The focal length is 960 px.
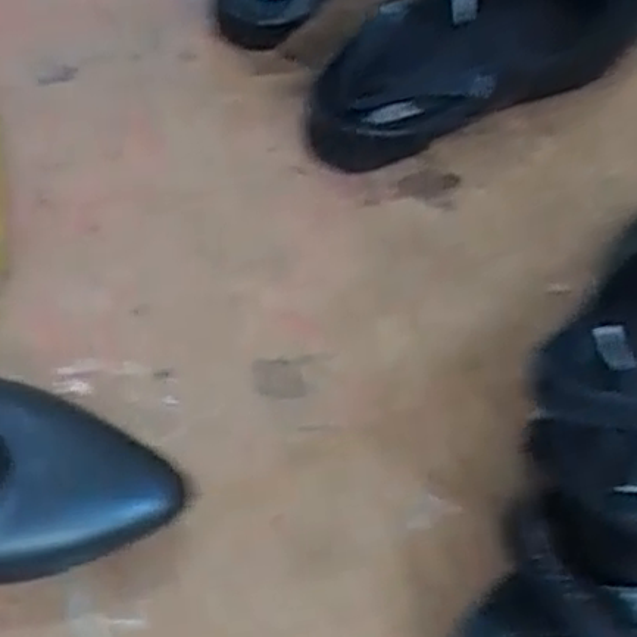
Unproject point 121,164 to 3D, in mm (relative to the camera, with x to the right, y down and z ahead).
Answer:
(-97, -75, 466)

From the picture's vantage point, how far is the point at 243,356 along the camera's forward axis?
0.420m

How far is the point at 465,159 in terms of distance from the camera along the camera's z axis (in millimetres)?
498

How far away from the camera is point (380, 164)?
48.4cm

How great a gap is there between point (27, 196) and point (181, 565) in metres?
0.193

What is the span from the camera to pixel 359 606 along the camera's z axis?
0.368 meters

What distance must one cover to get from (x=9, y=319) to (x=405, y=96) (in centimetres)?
20.9

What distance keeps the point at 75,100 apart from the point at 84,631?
10.54 inches

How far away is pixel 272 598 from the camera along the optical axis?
1.198 ft

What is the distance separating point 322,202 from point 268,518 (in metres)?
0.162

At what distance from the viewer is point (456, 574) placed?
1.242ft

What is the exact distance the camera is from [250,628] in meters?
0.357

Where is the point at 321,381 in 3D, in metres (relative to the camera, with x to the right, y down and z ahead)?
(0.000, 0.028, 0.420)

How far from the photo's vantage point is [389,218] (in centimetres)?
47.5

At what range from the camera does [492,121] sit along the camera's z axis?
0.513m

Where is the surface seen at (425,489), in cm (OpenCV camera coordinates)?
(4.3, 7.0, 40.0)

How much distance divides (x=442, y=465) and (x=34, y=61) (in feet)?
0.937

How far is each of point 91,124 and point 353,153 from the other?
13.0 cm
